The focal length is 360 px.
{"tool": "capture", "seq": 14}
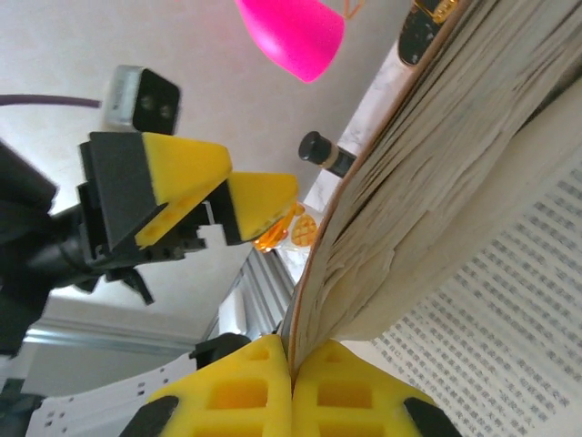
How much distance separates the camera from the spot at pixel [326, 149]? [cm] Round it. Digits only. 46
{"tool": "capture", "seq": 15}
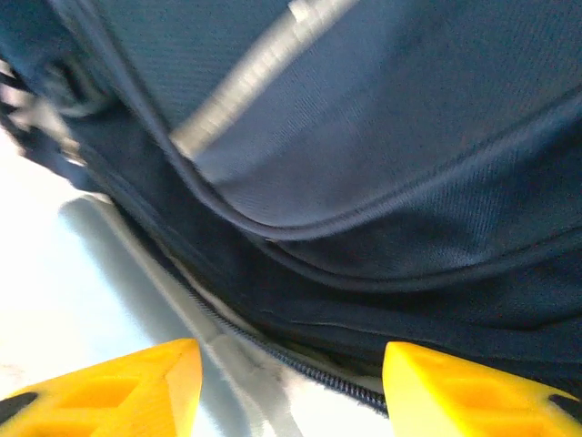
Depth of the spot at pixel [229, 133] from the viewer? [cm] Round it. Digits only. 12
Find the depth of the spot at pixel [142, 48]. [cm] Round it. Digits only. 13
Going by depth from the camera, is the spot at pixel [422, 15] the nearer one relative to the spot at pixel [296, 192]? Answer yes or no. Yes.
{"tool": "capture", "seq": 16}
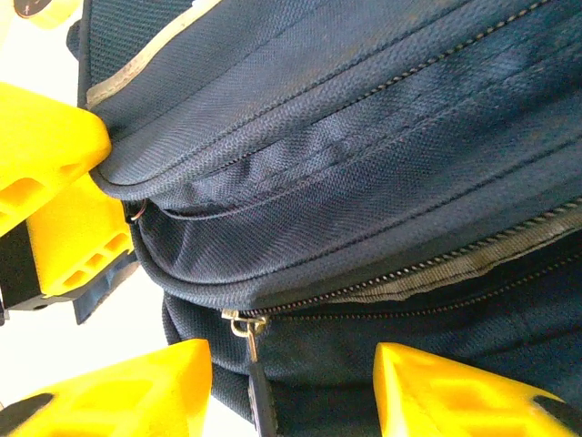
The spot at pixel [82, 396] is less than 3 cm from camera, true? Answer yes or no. No.
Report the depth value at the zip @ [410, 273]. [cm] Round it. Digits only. 9
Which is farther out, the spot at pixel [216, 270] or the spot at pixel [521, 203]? spot at pixel [216, 270]
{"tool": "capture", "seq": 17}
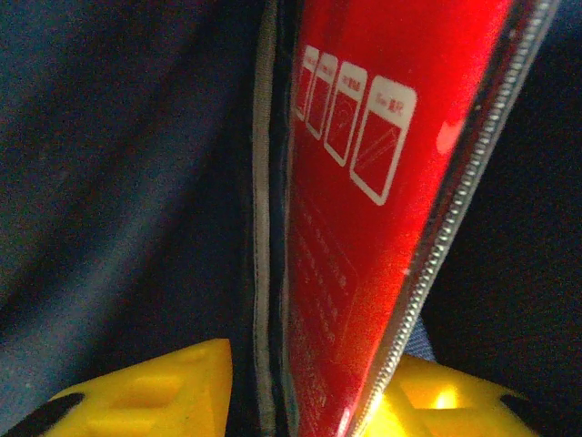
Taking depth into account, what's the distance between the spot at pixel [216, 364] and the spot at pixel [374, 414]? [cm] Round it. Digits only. 4
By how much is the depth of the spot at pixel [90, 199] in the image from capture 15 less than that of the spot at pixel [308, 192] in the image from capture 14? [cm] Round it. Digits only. 43
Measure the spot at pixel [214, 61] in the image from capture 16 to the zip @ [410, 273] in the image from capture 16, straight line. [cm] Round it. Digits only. 8
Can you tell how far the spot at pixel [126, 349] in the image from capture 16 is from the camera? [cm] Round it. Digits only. 26
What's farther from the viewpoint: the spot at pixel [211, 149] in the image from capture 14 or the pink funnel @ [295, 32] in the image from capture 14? pink funnel @ [295, 32] in the image from capture 14
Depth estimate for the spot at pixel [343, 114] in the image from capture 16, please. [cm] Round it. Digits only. 8
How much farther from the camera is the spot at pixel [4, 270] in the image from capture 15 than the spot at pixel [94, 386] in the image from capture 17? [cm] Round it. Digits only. 22
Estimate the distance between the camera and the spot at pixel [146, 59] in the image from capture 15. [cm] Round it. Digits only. 13
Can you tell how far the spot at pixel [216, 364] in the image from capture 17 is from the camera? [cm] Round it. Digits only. 8
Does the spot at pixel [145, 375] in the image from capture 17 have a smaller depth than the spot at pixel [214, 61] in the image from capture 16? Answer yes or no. Yes.
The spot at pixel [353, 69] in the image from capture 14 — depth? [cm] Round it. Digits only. 62
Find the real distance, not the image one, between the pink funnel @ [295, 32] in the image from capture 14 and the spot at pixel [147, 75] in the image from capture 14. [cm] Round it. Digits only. 22
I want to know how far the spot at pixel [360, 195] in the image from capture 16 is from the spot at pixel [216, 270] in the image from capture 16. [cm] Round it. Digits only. 5
